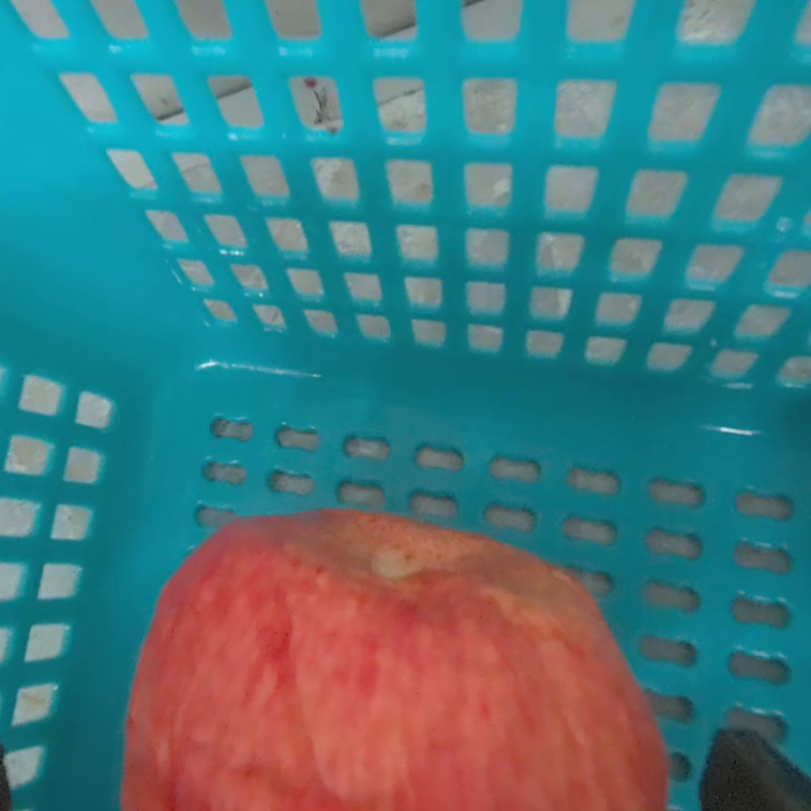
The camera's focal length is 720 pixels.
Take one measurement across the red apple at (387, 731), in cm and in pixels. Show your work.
True size ≈ 6.4 cm
Edge pixels: (126, 731), (660, 731)
Apparent size = 660 − 126 = 534 px
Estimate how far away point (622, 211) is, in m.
0.099
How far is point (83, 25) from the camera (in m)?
0.083
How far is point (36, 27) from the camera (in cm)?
9.0
